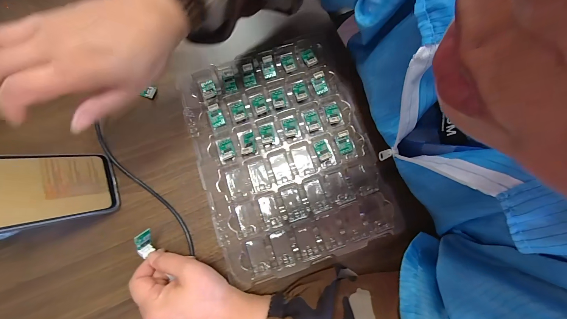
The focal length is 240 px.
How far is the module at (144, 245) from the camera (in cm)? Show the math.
Edge pixels: (140, 232), (147, 256)
Real size: about 2.7 cm
Apparent size = sqrt((147 - 140)^2 + (256 - 232)^2) = 25 px
Depth = focal length * real size / apparent size = 240 * 2.7 / 25 = 25.9 cm
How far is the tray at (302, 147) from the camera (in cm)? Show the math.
Edge pixels: (249, 53), (318, 262)
Real size: about 27.9 cm
Apparent size = sqrt((318 - 249)^2 + (262 - 53)^2) = 220 px
Depth = focal length * real size / apparent size = 240 * 27.9 / 220 = 30.4 cm
